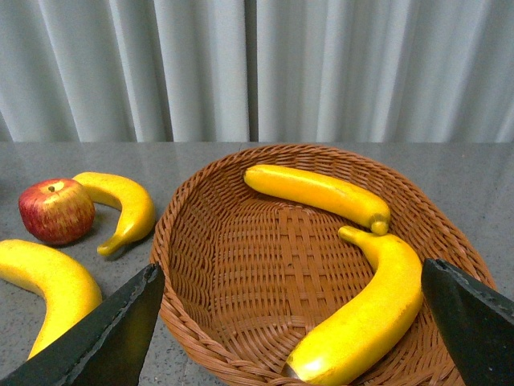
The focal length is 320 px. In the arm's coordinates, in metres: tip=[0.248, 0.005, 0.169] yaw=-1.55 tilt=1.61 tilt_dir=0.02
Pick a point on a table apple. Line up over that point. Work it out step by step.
Table apple: pixel (57, 210)
Going straight down, the gripper lands: below the picture
Error right in the picture ≈ -0.225 m
Error up in the picture ≈ 0.215 m
Picture right, in the arm's axes = (cos(yaw), sin(yaw)) = (cos(-1.55), sin(-1.55)) = (0.021, -1.000)
Picture up, in the arm's axes = (-sin(yaw), cos(yaw)) = (1.000, 0.021)
Move = error right * picture right + error up * picture up = -0.225 * (0.021, -1.000) + 0.215 * (1.000, 0.021) = (0.210, 0.230) m
New position = tip + move = (0.248, 0.005) + (0.210, 0.230) = (0.458, 0.235) m
Length of the move = sqrt(0.210^2 + 0.230^2) = 0.311 m
Already lined up (within 0.02 m)? 0.311 >= 0.02, so no
